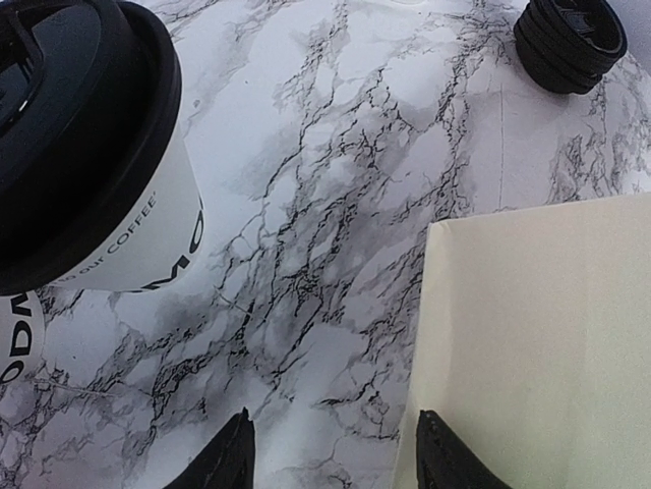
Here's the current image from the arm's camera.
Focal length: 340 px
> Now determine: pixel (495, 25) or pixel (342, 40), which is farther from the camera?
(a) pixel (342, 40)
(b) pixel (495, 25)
b
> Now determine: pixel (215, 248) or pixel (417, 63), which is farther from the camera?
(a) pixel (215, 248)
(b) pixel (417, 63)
b
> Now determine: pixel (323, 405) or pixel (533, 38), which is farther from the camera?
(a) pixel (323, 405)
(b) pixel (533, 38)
b
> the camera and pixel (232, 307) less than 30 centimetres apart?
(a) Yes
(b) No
a
